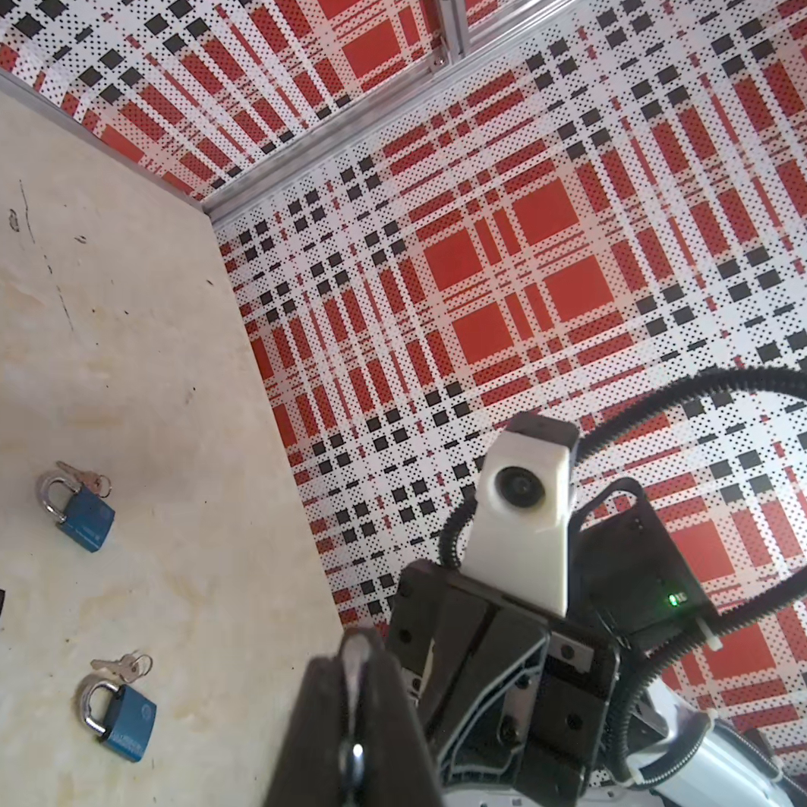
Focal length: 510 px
**Question:** Which way does the printed blue padlock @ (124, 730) travel if it's shoved outward, away from the photo's middle, right or left?
**Answer:** left

**Question:** To protect a centred gripper from the printed blue padlock, on which side should a bumper pad go, right or left?
**Answer:** left

